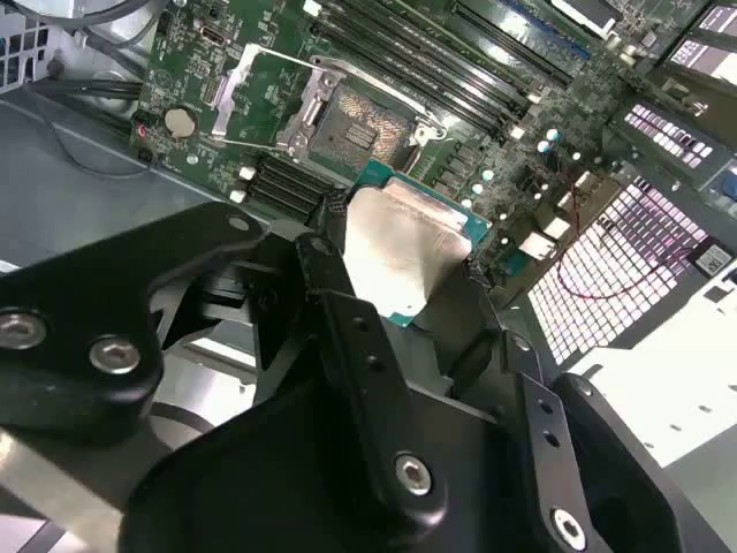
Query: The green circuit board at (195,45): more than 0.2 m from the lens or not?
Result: yes
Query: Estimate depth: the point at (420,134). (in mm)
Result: 312 mm
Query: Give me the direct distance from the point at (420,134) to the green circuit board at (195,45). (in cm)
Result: 15.6 cm
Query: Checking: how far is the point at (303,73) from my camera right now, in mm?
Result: 294 mm
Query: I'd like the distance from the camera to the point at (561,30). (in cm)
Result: 26.8 cm
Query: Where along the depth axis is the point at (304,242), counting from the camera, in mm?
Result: 112 mm
